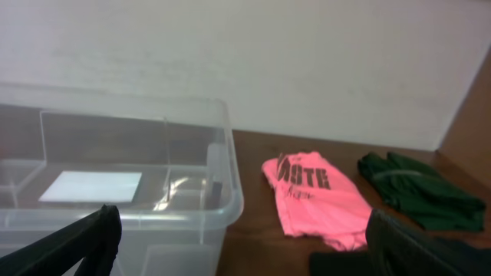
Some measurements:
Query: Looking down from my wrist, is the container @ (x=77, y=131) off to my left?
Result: yes
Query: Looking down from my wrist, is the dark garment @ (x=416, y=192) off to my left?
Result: no
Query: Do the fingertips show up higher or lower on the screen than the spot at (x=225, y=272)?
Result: higher
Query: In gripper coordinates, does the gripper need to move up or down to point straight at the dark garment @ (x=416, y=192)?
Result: down
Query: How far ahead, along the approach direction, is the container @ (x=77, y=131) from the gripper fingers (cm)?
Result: 28.9 centimeters
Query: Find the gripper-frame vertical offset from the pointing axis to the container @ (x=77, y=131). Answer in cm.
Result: 8.5 centimeters down
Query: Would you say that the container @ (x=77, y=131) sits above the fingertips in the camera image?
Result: yes
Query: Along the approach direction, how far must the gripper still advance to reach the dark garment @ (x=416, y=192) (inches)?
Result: 10.6 inches
